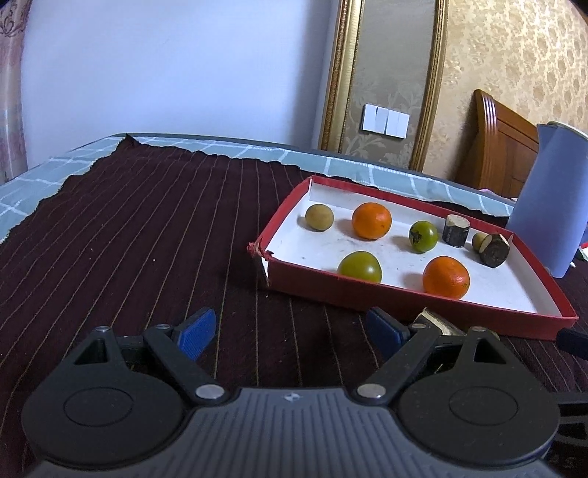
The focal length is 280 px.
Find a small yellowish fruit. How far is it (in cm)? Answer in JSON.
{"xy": [319, 217], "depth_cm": 27.8}
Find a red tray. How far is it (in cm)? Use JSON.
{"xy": [367, 298], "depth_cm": 18.3}
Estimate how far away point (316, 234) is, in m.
0.283
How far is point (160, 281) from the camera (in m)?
0.197
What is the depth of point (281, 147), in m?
0.594
